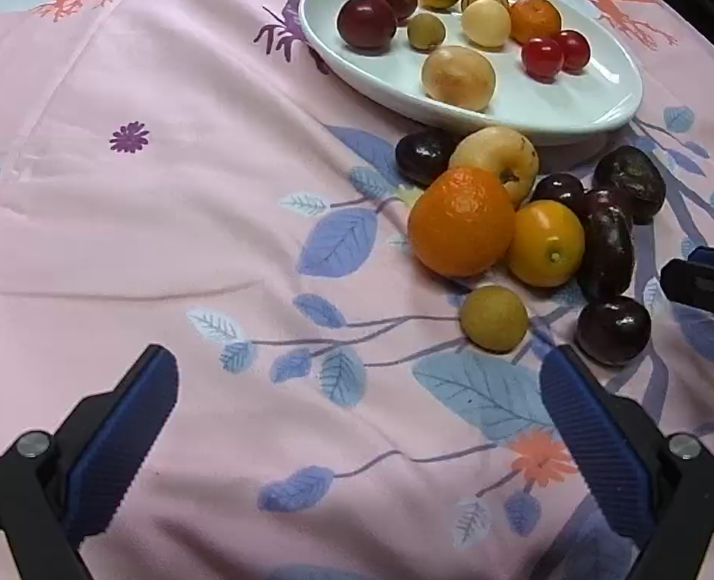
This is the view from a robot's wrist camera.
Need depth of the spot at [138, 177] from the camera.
roughly 0.223 meters
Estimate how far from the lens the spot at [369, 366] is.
roughly 0.179 meters
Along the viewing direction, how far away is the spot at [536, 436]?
roughly 0.166 meters
